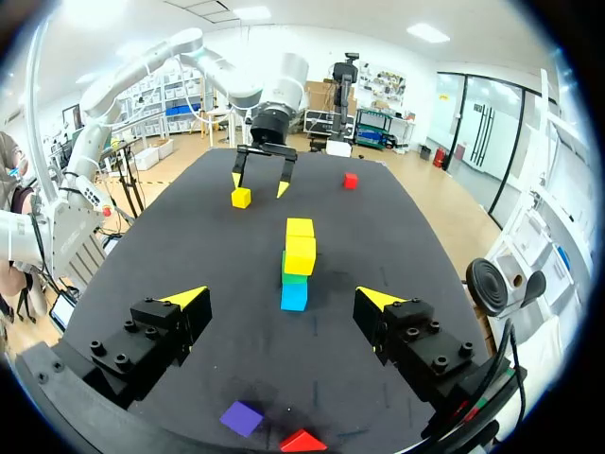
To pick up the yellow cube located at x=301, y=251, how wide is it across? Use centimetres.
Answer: 3.0 cm
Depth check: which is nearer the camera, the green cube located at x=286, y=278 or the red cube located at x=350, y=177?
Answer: the green cube
